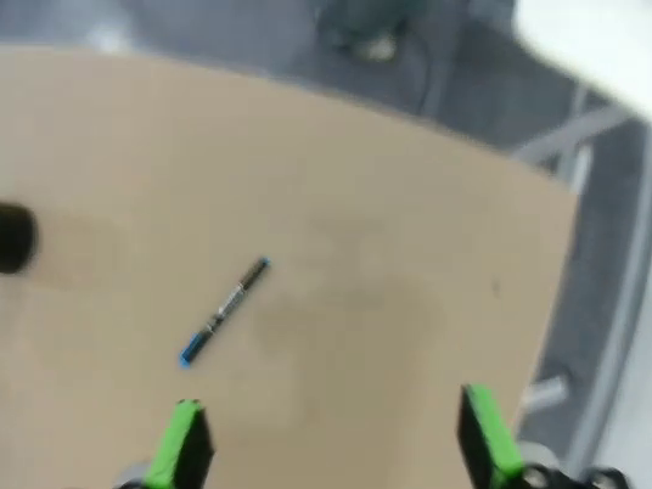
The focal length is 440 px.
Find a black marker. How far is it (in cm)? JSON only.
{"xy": [200, 339], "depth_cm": 41.2}
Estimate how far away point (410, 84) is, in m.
1.32
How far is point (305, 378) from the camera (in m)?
0.43
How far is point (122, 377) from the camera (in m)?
0.41
